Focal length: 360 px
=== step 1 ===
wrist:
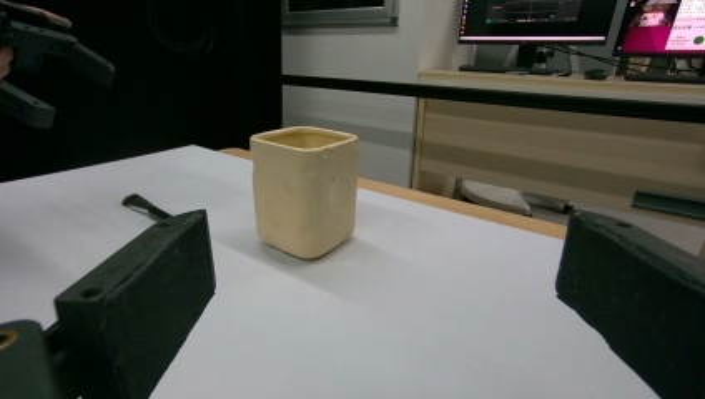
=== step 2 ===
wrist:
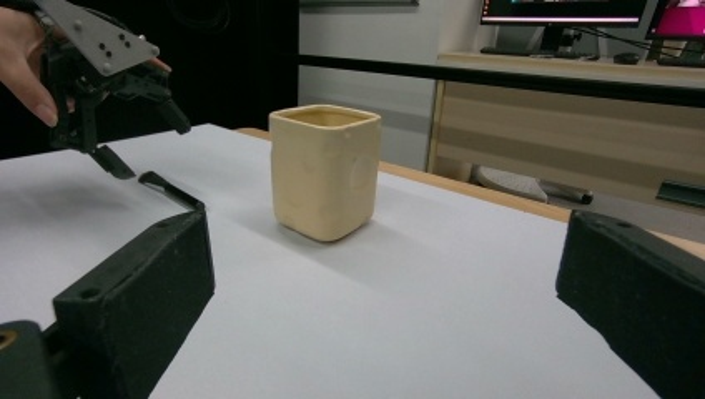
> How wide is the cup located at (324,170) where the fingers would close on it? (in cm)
Approx. 9.6 cm.
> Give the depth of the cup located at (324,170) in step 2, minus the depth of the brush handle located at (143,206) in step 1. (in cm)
-13.2 cm.
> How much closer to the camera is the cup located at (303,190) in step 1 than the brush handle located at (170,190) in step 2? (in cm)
10.0 cm.
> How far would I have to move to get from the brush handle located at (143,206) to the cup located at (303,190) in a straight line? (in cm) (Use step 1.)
Approx. 23.8 cm.
